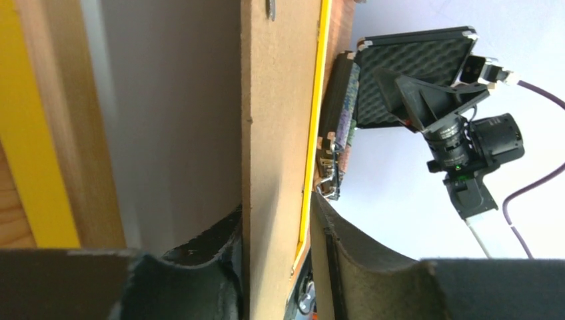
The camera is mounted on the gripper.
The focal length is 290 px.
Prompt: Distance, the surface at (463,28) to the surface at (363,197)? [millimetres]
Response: 544 millimetres.

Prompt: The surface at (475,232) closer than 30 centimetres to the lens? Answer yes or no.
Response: No.

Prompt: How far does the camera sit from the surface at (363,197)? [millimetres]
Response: 916 millimetres.

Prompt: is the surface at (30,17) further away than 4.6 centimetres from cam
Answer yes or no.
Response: Yes.

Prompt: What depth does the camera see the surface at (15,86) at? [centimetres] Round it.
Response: 7 centimetres.

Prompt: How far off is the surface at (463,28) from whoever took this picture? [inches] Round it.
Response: 20 inches.

